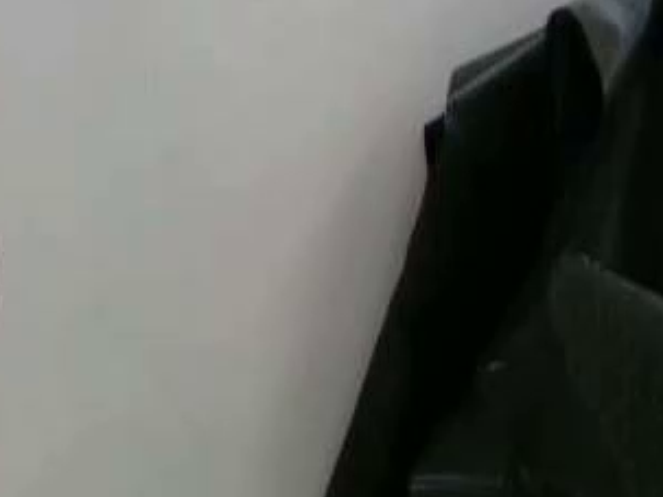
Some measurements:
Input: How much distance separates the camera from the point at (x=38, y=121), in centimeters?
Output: approx. 40.7 cm
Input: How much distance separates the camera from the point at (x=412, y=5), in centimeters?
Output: approx. 45.4 cm
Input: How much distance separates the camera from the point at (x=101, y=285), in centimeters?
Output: approx. 44.0 cm
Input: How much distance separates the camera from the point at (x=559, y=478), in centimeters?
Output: approx. 48.2 cm
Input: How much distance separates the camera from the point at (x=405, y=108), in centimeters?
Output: approx. 46.8 cm
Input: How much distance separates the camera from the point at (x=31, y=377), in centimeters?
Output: approx. 44.0 cm
